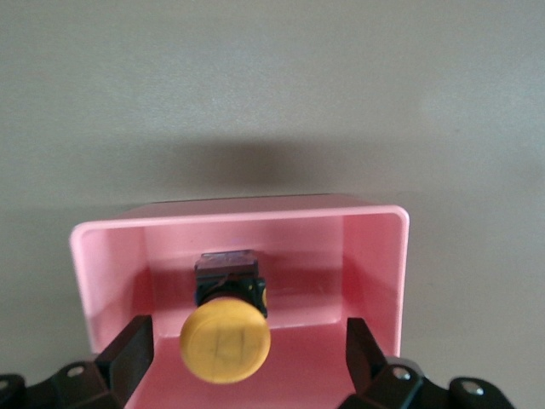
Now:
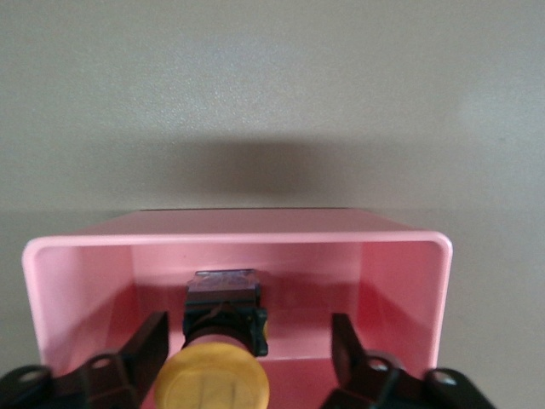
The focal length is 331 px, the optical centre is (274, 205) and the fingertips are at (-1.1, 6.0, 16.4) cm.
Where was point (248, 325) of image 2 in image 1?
[250, 292]
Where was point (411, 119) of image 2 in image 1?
[380, 116]
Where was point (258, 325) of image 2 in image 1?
[258, 292]
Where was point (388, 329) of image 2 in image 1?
[365, 293]
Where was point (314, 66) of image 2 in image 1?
[296, 73]
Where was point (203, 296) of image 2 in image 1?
[211, 271]
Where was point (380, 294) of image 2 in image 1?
[357, 263]
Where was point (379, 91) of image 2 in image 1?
[351, 93]
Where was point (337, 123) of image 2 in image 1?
[318, 122]
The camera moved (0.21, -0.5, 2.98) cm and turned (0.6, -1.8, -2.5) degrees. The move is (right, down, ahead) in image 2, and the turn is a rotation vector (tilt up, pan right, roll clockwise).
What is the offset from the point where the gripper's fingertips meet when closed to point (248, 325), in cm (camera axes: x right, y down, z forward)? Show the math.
Match in image 1: (250, 292)
Lens distortion: small
Corrected for the turn = (250, 292) rotated by (-0.6, 1.8, 2.5) degrees = (257, 295)
Parallax in y = 295 − 325 = -30 px
Pixels from centre = 295 − 205 = 90 px
Depth = (focal length × move down − pixels from centre × move ahead) / parallax = (331 × (-0.5) − 90 × 2.98) / (-30) = (-165.5 − 268.2) / (-30) = -433.7 / (-30) = 14.5 cm
Right of the camera = (x − centre x) × depth / focal length = (248 − 274) × 14.5 / 331 = -1.1 cm
Down from the camera = (y − centre y) × depth / focal length = (325 − 205) × 14.5 / 331 = 5.3 cm
Offset = (right, down, depth) − fingertips = (-1.1, 5.3, 14.5) − (-1.1, 6.0, 16.4) = (0.0, -0.7, -1.9) cm
Between the fingers? yes
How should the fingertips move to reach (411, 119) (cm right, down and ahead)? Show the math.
Match in image 1: (380, 116)
Lens distortion: small
Corrected for the turn = (380, 116) rotated by (-0.6, 1.8, 2.5) degrees = (395, 124)
Parallax in x = 395 − 411 = -16 px
Pixels from centre = 395 − 274 = 121 px
Depth = (focal length × move right − pixels from centre × move ahead) / parallax = (331 × 0.21 − 121 × 2.98) / (-16) = (69.51 − 360.58) / (-16) = -291.07 / (-16) = 18.2 cm
Right of the camera = (x − centre x) × depth / focal length = (411 − 274) × 18.2 / 331 = 7.5 cm
Down from the camera = (y − centre y) × depth / focal length = (119 − 205) × 18.2 / 331 = -4.7 cm
Offset = (right, down, depth) − fingertips = (7.5, -4.7, 18.2) − (-1.1, 6.0, 16.4) = (8.6, -10.7, 1.8) cm
Between the fingers? no
